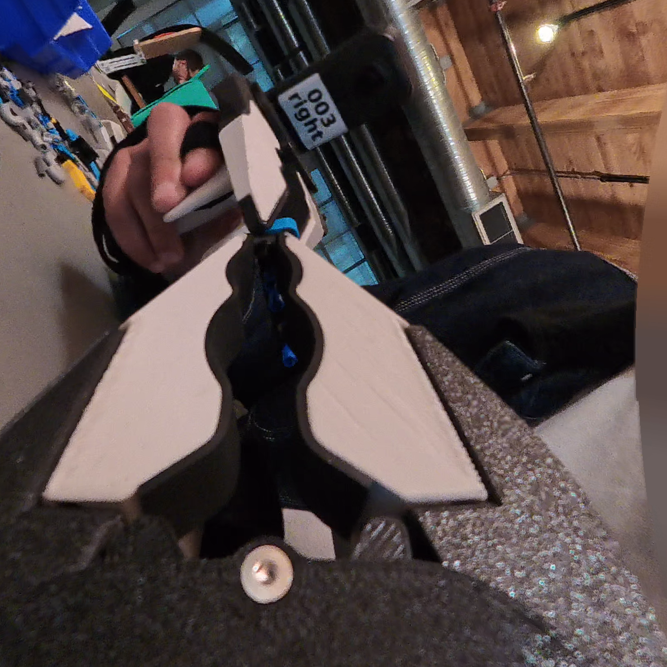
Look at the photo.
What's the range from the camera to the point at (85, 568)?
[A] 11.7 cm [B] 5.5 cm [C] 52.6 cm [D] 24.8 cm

[B] 5.5 cm

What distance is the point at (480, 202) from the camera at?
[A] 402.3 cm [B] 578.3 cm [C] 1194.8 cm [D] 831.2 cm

[A] 402.3 cm

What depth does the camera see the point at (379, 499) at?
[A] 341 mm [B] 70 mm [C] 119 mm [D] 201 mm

[B] 70 mm

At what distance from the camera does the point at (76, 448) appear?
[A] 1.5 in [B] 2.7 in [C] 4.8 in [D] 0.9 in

[B] 2.7 in

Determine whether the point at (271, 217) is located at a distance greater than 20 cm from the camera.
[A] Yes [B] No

[B] No

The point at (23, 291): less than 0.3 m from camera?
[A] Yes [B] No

[A] Yes

